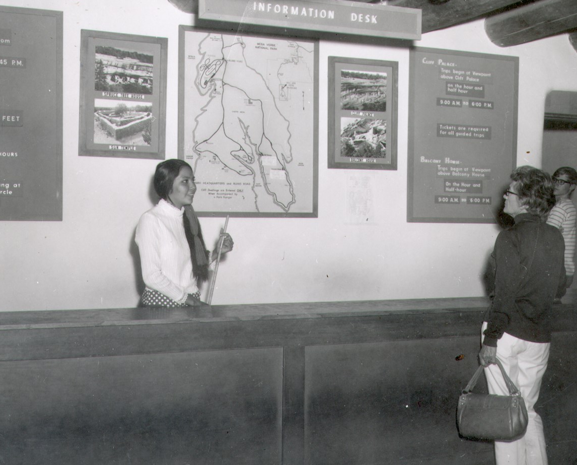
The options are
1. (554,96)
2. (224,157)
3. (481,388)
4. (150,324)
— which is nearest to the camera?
(150,324)

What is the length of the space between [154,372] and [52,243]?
4.85 ft

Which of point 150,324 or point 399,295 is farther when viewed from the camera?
point 399,295

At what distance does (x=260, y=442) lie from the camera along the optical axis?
2.84 meters

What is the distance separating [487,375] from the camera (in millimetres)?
2963

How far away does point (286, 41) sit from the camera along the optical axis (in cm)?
418

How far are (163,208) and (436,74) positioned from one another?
2.55 metres

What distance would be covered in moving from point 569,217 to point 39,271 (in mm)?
3706

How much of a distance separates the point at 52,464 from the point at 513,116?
411cm

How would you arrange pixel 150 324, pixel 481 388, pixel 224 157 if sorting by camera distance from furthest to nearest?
pixel 224 157
pixel 481 388
pixel 150 324

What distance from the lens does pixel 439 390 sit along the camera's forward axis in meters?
3.16

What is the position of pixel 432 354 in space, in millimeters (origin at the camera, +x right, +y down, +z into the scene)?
(752, 640, 3147)

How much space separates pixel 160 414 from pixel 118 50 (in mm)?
2322

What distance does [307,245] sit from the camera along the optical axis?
14.2 feet

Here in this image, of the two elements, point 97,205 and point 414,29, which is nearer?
point 414,29

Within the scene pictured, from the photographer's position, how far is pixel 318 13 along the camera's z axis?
2.89m

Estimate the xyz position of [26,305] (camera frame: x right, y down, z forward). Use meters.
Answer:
(-1.62, 0.45, 3.70)

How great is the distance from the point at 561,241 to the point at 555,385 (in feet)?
3.00

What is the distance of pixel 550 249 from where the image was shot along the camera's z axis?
2844 mm

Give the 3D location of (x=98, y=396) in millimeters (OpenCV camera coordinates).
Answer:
(-821, 710, 2596)

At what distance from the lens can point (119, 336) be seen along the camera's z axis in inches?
104

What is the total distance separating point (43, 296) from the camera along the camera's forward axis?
12.2 feet

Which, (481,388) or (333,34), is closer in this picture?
(481,388)
